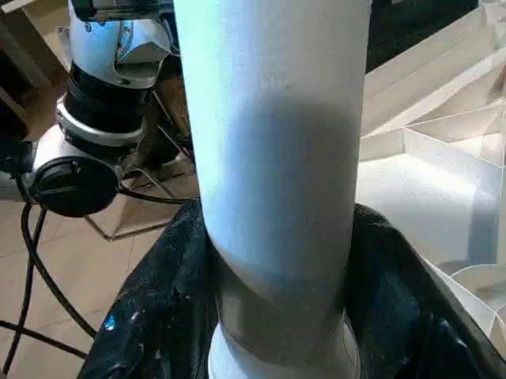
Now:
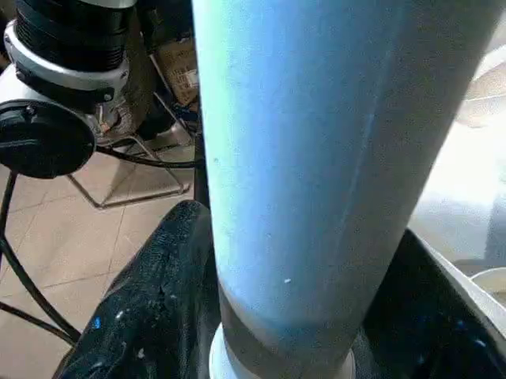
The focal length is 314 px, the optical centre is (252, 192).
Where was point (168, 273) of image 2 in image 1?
on the gripper
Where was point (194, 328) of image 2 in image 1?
on the gripper
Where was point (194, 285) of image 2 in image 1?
on the gripper
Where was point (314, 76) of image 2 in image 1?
[261, 128]
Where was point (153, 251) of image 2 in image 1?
on the gripper
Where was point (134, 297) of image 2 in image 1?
on the gripper
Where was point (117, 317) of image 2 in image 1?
on the gripper
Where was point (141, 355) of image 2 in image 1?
on the gripper
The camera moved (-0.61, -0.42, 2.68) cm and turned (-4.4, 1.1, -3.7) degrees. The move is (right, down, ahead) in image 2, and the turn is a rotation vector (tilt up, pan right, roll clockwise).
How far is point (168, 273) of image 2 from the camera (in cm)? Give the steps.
In image 1: it moves with the camera, so can't triangulate
Depth ≈ 6.1 cm
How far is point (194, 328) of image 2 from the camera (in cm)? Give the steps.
In image 1: it moves with the camera, so can't triangulate
Depth ≈ 6.6 cm
